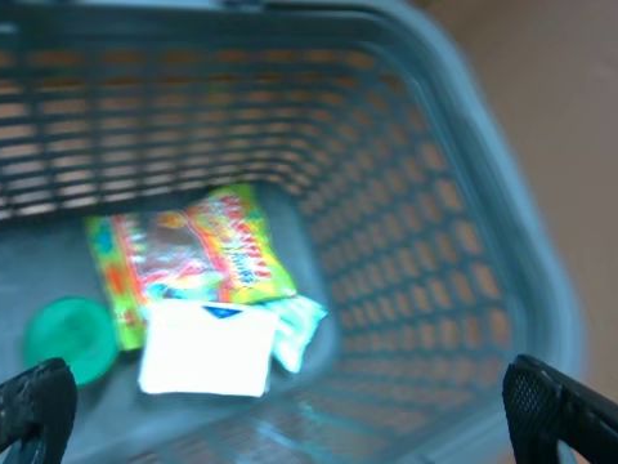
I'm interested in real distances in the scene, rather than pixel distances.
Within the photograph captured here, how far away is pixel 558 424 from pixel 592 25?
0.571 meters

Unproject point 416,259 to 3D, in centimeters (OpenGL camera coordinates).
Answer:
(9.4, -2.4, -37.0)

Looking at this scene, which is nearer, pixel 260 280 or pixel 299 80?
pixel 299 80

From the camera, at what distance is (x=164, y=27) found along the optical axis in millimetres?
253

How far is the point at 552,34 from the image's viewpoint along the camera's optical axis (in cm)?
53.0

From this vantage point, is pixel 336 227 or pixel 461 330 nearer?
pixel 461 330

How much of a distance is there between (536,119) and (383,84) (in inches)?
13.06

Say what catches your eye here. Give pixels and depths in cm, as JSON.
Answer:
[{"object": "glossy candy bag", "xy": [189, 259], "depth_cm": 41.3}, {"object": "white packet", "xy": [207, 351], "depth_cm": 37.6}, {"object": "grey lattice basket", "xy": [420, 259], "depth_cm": 36.6}]

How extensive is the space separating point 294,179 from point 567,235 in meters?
0.385

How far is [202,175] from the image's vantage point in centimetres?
42.5

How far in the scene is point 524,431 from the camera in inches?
3.44

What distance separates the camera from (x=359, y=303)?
440 mm

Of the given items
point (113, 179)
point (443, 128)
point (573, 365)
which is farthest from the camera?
point (113, 179)

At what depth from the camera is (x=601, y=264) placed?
544 millimetres

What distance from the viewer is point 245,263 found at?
1.403 ft

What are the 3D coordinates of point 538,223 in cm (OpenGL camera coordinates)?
(16.1, 0.6, -29.8)

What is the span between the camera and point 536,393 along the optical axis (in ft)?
0.277

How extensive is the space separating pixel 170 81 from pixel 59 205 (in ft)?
0.591
